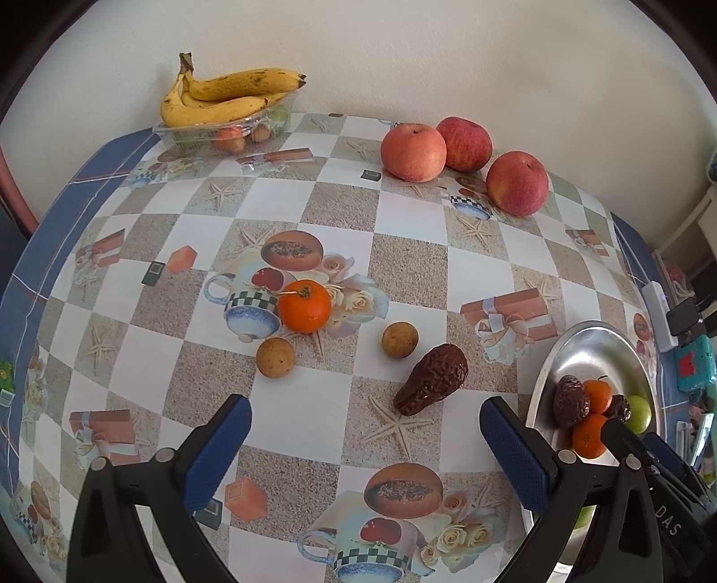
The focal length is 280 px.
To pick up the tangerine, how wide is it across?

approx. 3.6 cm

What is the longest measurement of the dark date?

approx. 5.5 cm

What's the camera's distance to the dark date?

approx. 16.0 cm

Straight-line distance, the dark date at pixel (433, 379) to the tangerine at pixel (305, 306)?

approx. 9.1 cm

